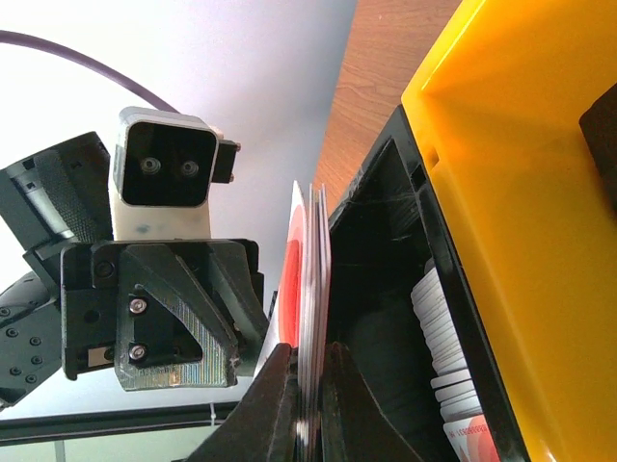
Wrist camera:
* **the black plastic bin at pixel column 386, row 260 depth:** 232 mm
* **measured depth of the yellow plastic bin at pixel column 521, row 192:** 116 mm
* **the surface at column 341, row 320 depth estimate:** 211 mm
